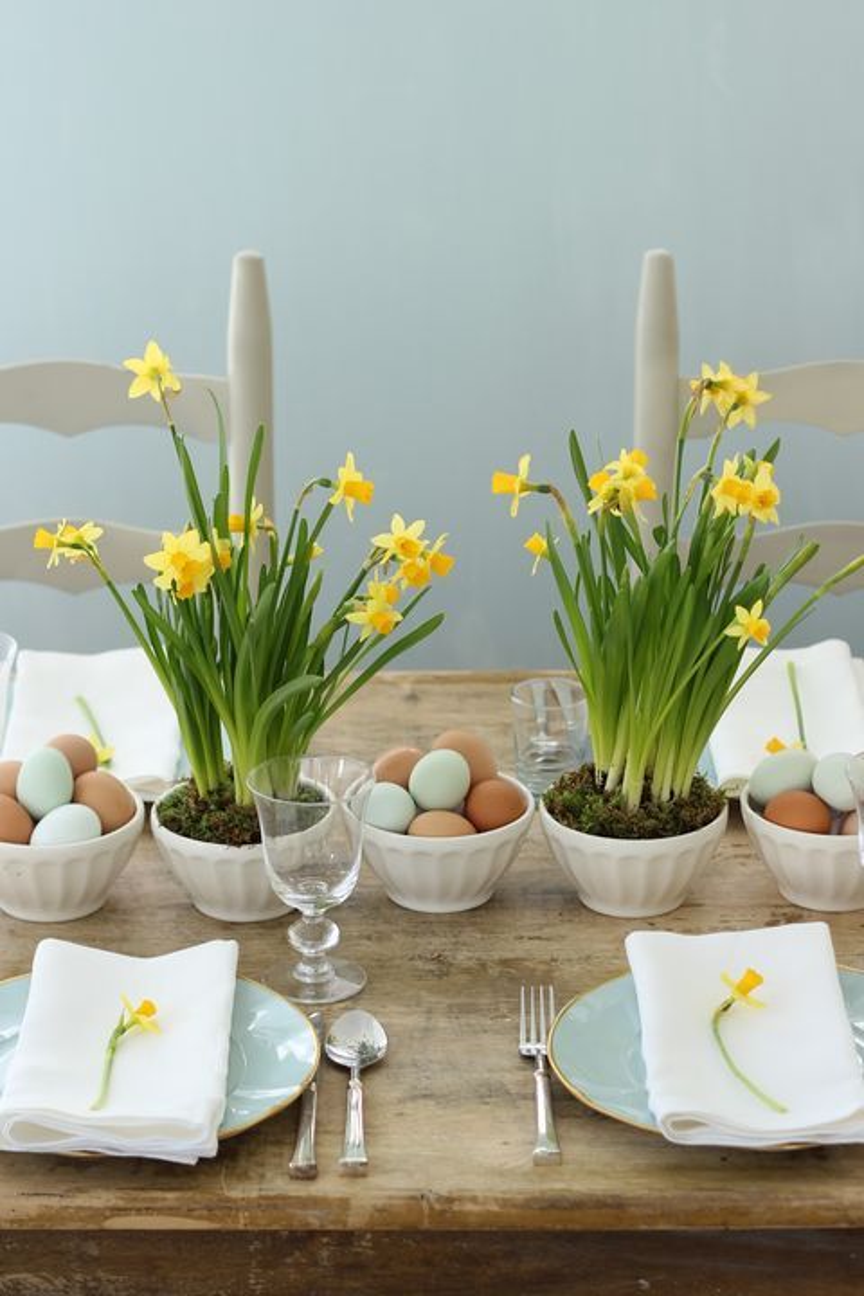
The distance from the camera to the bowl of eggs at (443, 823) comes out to 1.9 meters.
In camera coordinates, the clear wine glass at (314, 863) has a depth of 1.8 meters.
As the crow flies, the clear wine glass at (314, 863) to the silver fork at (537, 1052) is 0.2 meters.
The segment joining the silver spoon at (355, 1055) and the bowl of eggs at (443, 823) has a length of 0.2 meters.
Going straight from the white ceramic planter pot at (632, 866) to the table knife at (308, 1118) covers 0.4 meters.
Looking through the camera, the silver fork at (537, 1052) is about 1.8 meters away.
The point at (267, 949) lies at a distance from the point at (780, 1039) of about 0.4 meters.
